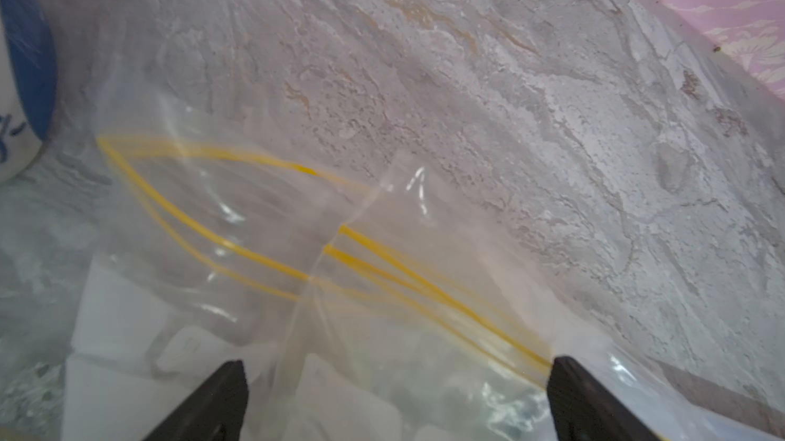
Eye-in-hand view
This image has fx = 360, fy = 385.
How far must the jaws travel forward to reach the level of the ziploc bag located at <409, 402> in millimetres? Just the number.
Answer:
22
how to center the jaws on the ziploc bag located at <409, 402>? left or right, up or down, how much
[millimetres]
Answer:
4 to the right / 46 down
